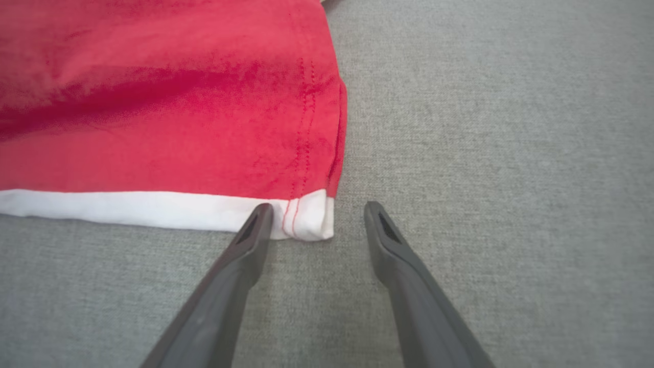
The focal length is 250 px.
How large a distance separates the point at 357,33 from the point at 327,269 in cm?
15.2

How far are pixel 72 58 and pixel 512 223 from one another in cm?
22.4

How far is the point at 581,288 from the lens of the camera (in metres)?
0.084

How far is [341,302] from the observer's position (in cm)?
8.8

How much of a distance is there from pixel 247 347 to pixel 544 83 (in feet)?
0.614

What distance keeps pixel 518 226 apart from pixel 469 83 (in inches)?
3.18

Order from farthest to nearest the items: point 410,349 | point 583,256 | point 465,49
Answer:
point 465,49 → point 583,256 → point 410,349

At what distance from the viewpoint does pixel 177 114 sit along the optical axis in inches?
5.09

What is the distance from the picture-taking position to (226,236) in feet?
0.356

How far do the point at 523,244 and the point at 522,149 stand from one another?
45 mm

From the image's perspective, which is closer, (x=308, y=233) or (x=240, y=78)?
(x=308, y=233)

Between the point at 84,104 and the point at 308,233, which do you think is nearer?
the point at 308,233

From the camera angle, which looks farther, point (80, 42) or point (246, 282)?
point (80, 42)

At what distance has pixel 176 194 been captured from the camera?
0.379 ft

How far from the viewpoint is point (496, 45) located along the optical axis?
0.478 feet

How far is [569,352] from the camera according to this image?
0.077 m

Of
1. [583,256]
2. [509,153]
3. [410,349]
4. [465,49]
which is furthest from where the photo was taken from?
[465,49]

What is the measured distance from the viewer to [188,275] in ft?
0.323

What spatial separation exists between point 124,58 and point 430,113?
156 millimetres

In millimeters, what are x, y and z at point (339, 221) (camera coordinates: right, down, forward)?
(4, 7, 101)

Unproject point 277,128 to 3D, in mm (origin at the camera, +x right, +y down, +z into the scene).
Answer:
(-25, -37, 123)

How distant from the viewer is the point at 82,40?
0.409 ft

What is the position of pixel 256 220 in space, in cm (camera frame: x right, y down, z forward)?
(-2.8, 0.7, 9.8)
